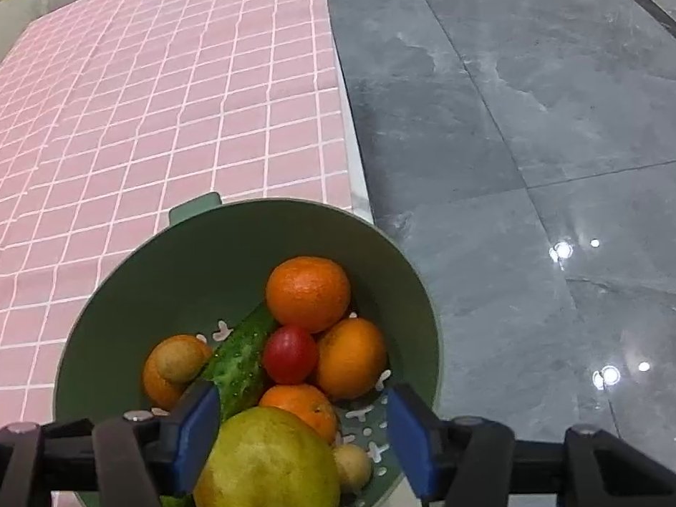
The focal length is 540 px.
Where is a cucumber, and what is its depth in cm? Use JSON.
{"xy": [242, 351], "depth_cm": 28.5}
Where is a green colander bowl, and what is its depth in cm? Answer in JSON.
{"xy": [142, 287], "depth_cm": 30.6}
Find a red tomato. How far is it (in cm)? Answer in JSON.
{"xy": [290, 355], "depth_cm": 27.4}
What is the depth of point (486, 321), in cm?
76.8
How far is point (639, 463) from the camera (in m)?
0.074
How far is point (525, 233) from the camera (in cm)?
83.8
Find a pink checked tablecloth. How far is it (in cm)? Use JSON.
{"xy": [142, 101], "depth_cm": 56.5}
